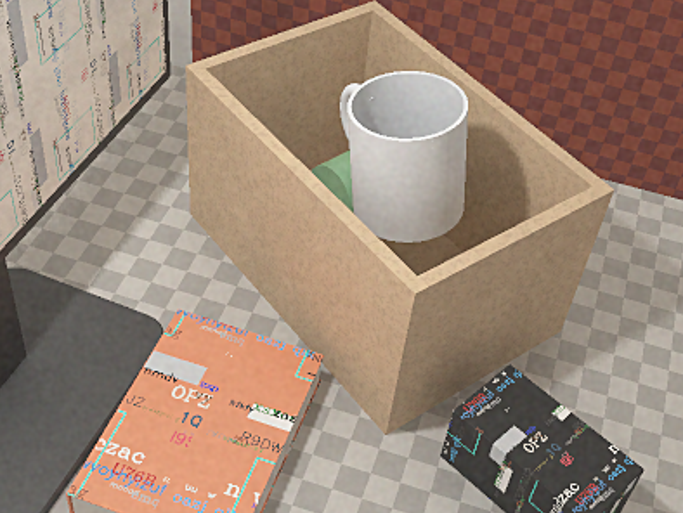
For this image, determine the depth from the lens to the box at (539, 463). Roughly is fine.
74 centimeters

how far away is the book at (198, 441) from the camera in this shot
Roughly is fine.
76 centimeters

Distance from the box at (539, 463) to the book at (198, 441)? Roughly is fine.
25 centimeters

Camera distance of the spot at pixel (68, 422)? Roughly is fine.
79 centimeters

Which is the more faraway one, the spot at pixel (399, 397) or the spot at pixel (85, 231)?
the spot at pixel (85, 231)

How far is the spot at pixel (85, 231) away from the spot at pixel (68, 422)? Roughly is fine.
22 centimeters

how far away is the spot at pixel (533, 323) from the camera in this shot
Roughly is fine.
86 centimeters

